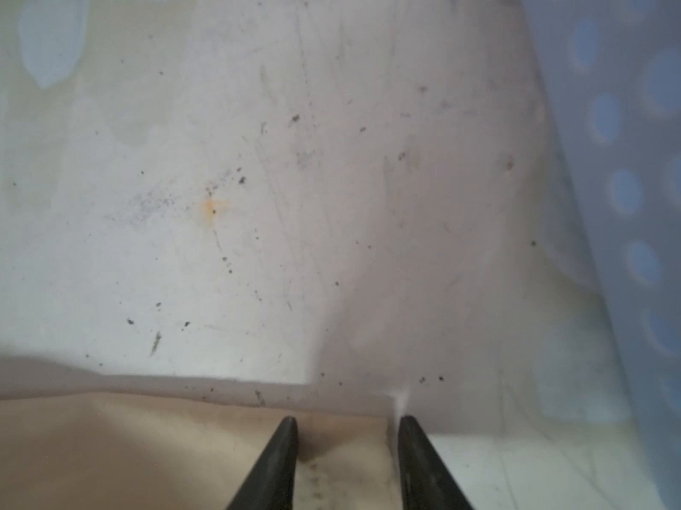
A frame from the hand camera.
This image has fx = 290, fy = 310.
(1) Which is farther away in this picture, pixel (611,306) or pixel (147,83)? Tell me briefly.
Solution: I think pixel (147,83).
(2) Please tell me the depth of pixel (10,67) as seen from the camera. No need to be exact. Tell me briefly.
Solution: 5 in or so.
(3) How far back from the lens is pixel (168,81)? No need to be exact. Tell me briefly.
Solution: That's 4 in.
